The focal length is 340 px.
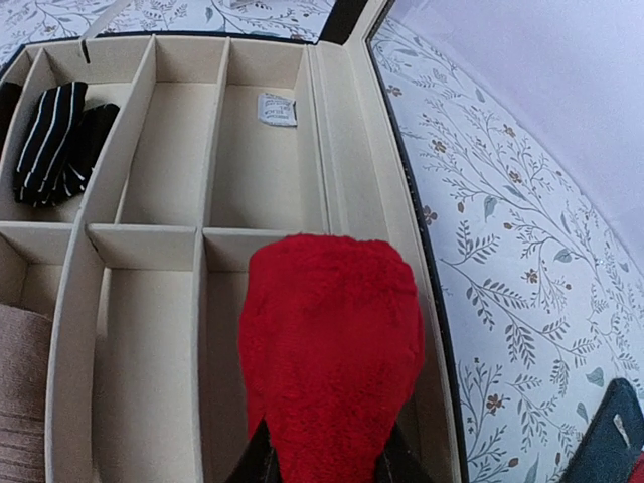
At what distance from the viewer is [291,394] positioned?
66mm

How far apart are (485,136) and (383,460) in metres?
0.334

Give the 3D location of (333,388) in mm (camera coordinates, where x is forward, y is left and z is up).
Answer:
(66, -2, -31)

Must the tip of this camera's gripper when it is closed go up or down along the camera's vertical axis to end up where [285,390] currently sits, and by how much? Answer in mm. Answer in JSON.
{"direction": "up", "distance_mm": 21}

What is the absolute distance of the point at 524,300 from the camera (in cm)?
23.5

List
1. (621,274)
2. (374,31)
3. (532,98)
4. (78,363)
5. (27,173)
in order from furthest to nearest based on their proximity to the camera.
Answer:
(532,98)
(621,274)
(374,31)
(27,173)
(78,363)

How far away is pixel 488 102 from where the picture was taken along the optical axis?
35.6 cm

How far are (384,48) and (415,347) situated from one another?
36.7 centimetres

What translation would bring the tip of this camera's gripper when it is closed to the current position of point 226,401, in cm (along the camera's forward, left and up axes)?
(6.1, 5.0, -2.9)

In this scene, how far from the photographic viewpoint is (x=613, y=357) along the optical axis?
0.235 metres

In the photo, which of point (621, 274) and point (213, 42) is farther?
point (621, 274)

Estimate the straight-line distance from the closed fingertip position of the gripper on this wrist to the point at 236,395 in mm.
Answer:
82

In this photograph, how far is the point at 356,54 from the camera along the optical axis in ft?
0.704

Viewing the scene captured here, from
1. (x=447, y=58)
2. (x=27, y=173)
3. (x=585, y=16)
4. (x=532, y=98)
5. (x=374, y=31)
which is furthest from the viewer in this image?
(x=447, y=58)

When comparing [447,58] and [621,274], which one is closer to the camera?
[621,274]

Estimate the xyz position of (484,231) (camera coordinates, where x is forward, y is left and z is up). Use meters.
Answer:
(0.254, -0.128, 0.006)

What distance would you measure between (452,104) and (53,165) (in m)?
0.356

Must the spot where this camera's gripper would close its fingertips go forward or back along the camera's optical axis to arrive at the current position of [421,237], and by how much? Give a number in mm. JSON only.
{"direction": "forward", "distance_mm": 51}

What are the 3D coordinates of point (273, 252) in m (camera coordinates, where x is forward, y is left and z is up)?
(0.084, 0.012, -0.003)

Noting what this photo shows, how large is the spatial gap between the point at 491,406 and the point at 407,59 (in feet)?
1.159

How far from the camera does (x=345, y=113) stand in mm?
189

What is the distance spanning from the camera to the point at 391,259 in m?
0.085

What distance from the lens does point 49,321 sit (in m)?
0.109

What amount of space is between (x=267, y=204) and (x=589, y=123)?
1.246ft

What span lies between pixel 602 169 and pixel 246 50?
0.413m

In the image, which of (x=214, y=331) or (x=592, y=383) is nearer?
(x=214, y=331)

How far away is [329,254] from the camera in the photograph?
79 millimetres
